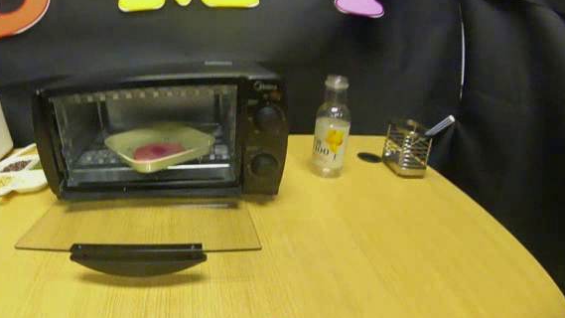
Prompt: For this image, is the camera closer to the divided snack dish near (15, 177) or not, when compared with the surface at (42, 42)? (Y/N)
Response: Y.

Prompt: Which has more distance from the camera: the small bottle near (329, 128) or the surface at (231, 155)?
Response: The small bottle near (329, 128).

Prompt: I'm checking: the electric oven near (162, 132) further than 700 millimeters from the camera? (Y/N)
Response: N.

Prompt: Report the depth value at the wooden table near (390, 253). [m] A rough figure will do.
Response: Roughly 0.36 meters.

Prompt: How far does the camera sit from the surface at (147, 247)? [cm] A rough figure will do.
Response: Roughly 25 centimeters.

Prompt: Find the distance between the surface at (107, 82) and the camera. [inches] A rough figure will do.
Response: Roughly 13 inches.

